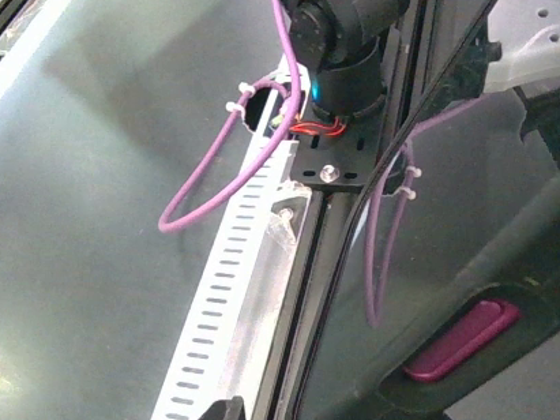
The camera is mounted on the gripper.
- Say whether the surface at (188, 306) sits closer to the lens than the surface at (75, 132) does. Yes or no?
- yes
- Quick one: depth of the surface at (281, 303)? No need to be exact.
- It's roughly 39 cm from the lens.
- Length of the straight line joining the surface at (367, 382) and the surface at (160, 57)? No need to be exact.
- Just about 59 cm.
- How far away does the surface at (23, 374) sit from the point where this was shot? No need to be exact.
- Maybe 41 cm.
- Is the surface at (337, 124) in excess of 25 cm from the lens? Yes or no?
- yes
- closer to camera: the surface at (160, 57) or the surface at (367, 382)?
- The surface at (367, 382) is nearer the lens.
